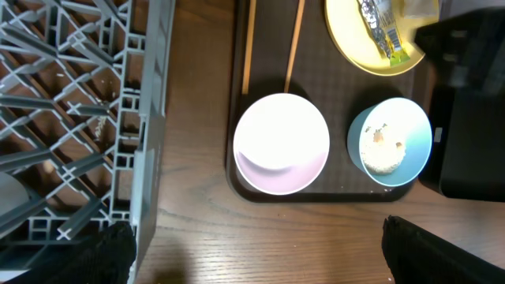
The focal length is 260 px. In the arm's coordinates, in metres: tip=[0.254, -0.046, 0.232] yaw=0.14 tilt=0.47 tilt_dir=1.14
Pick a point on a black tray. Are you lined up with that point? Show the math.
Black tray: at (342, 90)
Spot straight below the gripper: (203, 156)
Error right in the image: about 0.196 m
Error up in the image: about 0.093 m
Image right, in the arm's axes = (cos(yaw), sin(yaw)) = (cos(0.14), sin(0.14)) = (0.990, 0.140)
Image up, in the arm's axes = (-sin(yaw), cos(yaw)) = (-0.140, 0.990)
Move = error right * image right + error up * image up = 0.196 * (0.990, 0.140) + 0.093 * (-0.140, 0.990) = (0.181, 0.120) m
New position = tip + move = (0.254, -0.046) + (0.181, 0.120) = (0.435, 0.074) m
Length of the move = sqrt(0.181^2 + 0.120^2) = 0.217 m
Lined up (within 0.02 m)? 0.217 >= 0.02, so no
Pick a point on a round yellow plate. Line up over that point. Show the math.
Round yellow plate: at (348, 28)
Spot straight below the gripper: (203, 156)
Error right in the image: about 0.200 m
Error up in the image: about 0.180 m
Image right, in the arm's axes = (cos(yaw), sin(yaw)) = (cos(0.14), sin(0.14)) = (0.990, 0.140)
Image up, in the arm's axes = (-sin(yaw), cos(yaw)) = (-0.140, 0.990)
Move = error right * image right + error up * image up = 0.200 * (0.990, 0.140) + 0.180 * (-0.140, 0.990) = (0.173, 0.206) m
New position = tip + move = (0.254, -0.046) + (0.173, 0.206) = (0.427, 0.160) m
Length of the move = sqrt(0.173^2 + 0.206^2) = 0.269 m
Lined up already (within 0.02 m)? 0.269 >= 0.02, so no
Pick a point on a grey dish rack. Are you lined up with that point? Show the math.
Grey dish rack: at (64, 32)
Spot straight below the gripper: (203, 156)
Error right in the image: about -0.145 m
Error up in the image: about 0.136 m
Image right, in the arm's axes = (cos(yaw), sin(yaw)) = (cos(0.14), sin(0.14)) = (0.990, 0.140)
Image up, in the arm's axes = (-sin(yaw), cos(yaw)) = (-0.140, 0.990)
Move = error right * image right + error up * image up = -0.145 * (0.990, 0.140) + 0.136 * (-0.140, 0.990) = (-0.163, 0.114) m
New position = tip + move = (0.254, -0.046) + (-0.163, 0.114) = (0.091, 0.068) m
Length of the move = sqrt((-0.163)^2 + 0.114^2) = 0.199 m
Lined up (within 0.02 m)? 0.199 >= 0.02, so no
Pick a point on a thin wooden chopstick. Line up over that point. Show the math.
Thin wooden chopstick: at (292, 51)
Spot straight below the gripper: (203, 156)
Error right in the image: about 0.116 m
Error up in the image: about 0.140 m
Image right, in the arm's axes = (cos(yaw), sin(yaw)) = (cos(0.14), sin(0.14)) = (0.990, 0.140)
Image up, in the arm's axes = (-sin(yaw), cos(yaw)) = (-0.140, 0.990)
Move = error right * image right + error up * image up = 0.116 * (0.990, 0.140) + 0.140 * (-0.140, 0.990) = (0.095, 0.155) m
New position = tip + move = (0.254, -0.046) + (0.095, 0.155) = (0.349, 0.109) m
Length of the move = sqrt(0.095^2 + 0.155^2) = 0.182 m
Lined up already (within 0.02 m)? 0.182 >= 0.02, so no
